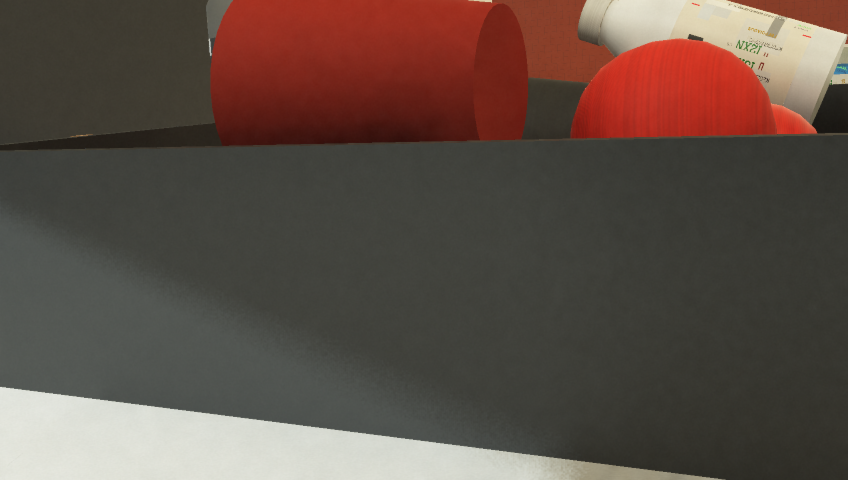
Operator: Please tell me the depth of the cup at pixel <368, 72> as seen from the camera. Round it. Reply in plain English.
Robot: 12 inches, roughly.
Operator: I need the actual distance from the spot at pixel <604, 50> to the cup at pixel <368, 72>, not the on-screen one. Round it. Reply in plain English.
Robot: About 48 inches.
Operator: Not the pixel distance, the real one: how far is the spot at pixel <664, 197> from the spot at pixel <159, 241>? Round it. Reply in plain English.
Robot: Just about 5 inches.
Operator: depth check: the spot at pixel <159, 241> vs the spot at pixel <664, 197>, which is farther
Reply in plain English.
Robot: The spot at pixel <159, 241> is further.
